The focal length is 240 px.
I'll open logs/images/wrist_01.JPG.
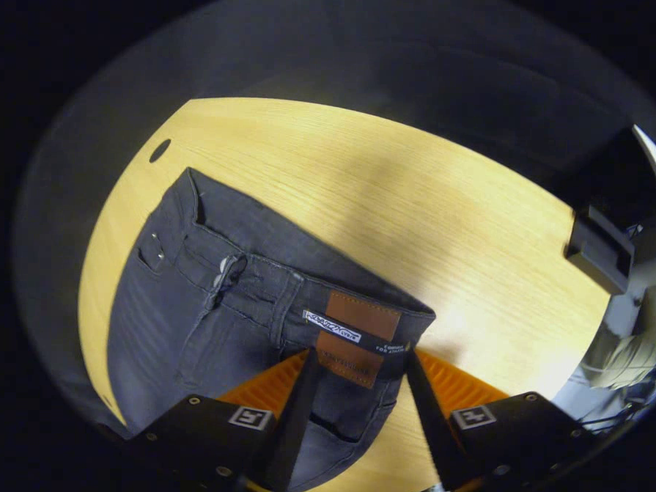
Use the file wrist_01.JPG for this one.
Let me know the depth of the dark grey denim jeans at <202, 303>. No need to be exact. 17 centimetres
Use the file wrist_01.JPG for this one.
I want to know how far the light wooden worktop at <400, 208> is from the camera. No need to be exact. 17 centimetres
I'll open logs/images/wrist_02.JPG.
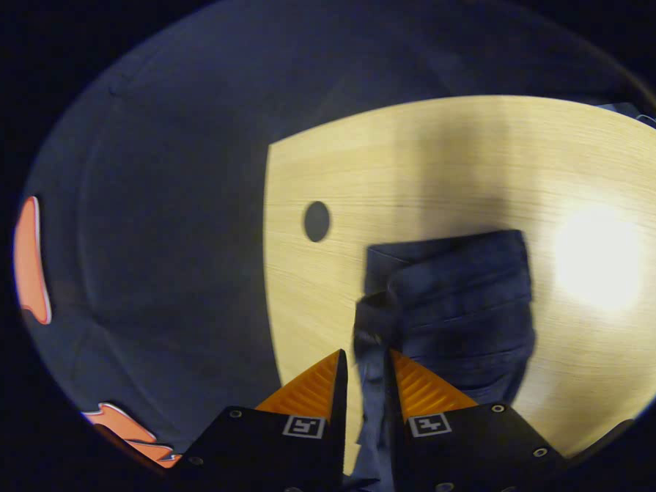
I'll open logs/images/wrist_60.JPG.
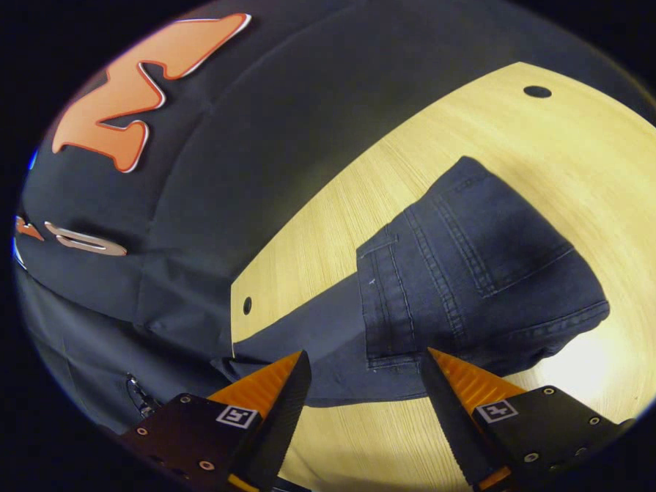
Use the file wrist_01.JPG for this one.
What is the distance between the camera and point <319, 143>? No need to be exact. 21 centimetres
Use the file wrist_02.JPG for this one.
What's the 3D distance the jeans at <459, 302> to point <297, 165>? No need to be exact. 29 centimetres
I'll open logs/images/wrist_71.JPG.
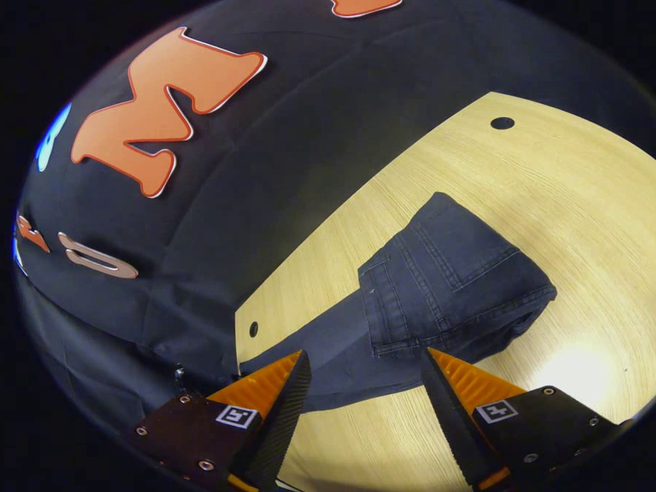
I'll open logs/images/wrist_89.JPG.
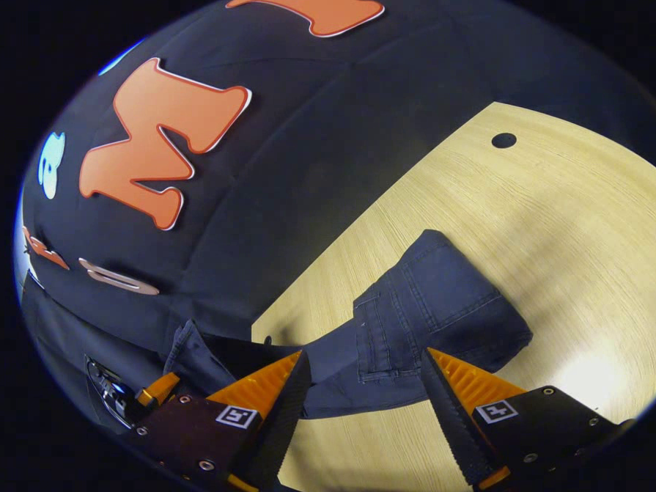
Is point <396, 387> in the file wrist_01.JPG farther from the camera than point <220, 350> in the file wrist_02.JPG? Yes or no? no
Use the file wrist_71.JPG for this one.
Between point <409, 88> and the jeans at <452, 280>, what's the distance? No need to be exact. 42 centimetres
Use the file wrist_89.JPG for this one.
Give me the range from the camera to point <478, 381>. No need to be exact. 8 centimetres
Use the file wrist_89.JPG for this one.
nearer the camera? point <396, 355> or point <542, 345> point <542, 345>
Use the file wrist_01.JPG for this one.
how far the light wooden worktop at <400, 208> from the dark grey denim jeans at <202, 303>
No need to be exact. 18 centimetres
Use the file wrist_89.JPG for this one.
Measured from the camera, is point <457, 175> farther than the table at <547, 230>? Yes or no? yes
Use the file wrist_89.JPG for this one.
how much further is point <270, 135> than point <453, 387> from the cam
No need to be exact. 28 centimetres
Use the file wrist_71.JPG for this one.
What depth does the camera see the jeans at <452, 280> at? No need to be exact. 24 centimetres
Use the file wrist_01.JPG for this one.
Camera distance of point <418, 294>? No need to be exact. 15 centimetres
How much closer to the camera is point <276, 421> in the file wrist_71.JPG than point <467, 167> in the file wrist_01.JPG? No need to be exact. 10 centimetres
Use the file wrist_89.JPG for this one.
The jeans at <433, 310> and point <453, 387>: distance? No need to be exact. 18 centimetres
